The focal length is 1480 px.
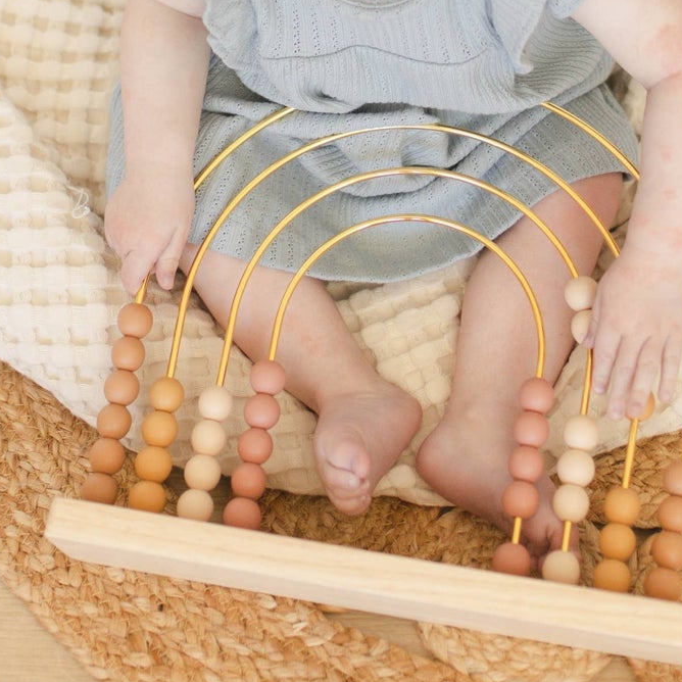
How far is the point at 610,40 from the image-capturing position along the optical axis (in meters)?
0.86

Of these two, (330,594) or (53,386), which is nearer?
(330,594)

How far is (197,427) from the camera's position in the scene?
2.96 feet

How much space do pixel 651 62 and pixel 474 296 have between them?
0.64 feet

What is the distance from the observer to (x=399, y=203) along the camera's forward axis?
3.18 feet

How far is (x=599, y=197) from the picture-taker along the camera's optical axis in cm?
96

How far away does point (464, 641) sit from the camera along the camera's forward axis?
0.89 metres

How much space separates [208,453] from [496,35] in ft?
1.01

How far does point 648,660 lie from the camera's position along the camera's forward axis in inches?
33.7

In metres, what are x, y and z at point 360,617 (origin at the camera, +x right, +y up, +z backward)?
(0.01, -0.17, -0.93)

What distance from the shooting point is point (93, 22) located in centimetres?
109

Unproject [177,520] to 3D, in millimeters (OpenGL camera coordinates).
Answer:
(-90, -99, -835)

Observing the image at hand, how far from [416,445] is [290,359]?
0.32 feet

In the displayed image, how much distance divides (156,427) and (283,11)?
259 millimetres

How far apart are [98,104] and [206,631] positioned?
40cm

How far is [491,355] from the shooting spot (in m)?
0.93

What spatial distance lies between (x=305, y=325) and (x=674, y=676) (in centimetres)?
31

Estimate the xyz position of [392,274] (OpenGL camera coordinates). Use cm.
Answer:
(3, 4, -96)

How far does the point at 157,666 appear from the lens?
90cm

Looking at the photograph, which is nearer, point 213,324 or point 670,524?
point 670,524
